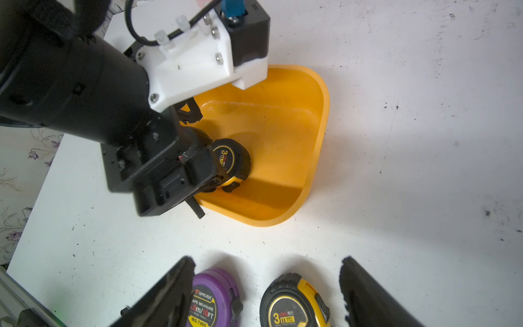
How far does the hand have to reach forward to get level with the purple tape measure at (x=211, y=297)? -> Approximately 0.054 m
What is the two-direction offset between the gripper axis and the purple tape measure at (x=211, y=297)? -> 0.057 m to the left, 0.123 m down
